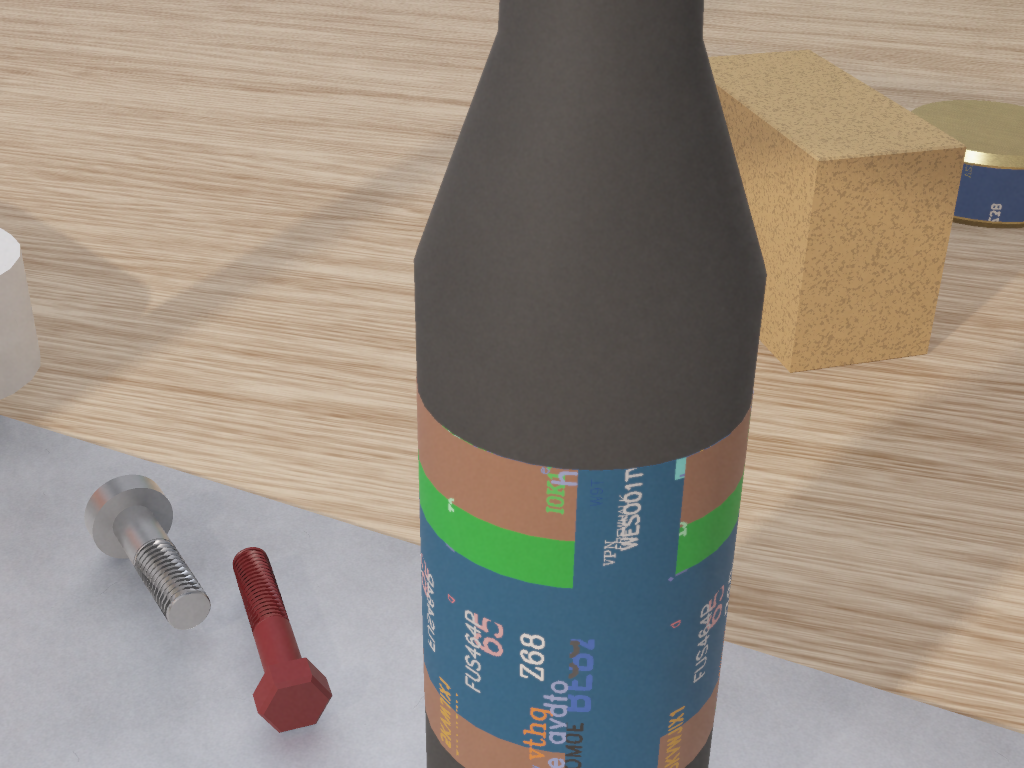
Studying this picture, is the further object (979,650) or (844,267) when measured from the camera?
(844,267)

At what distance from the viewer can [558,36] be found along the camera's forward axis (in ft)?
0.65

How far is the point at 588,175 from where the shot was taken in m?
0.20

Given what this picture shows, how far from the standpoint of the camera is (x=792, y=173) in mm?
475

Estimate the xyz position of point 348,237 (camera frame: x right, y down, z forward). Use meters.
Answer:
(-0.072, -0.065, 0.598)

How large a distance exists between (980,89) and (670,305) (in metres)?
0.66

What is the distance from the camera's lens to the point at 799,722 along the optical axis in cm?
33.0

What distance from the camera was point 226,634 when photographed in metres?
0.35

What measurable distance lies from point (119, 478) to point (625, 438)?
0.677 feet

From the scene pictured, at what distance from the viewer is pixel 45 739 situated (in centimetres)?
32.1

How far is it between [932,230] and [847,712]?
214 mm

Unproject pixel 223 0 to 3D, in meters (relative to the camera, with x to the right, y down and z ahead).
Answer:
(-0.201, -0.268, 0.945)

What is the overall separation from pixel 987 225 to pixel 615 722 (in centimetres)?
43.9

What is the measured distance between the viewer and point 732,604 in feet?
1.26

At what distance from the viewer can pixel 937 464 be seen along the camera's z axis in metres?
0.45

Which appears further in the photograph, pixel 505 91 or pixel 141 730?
pixel 141 730
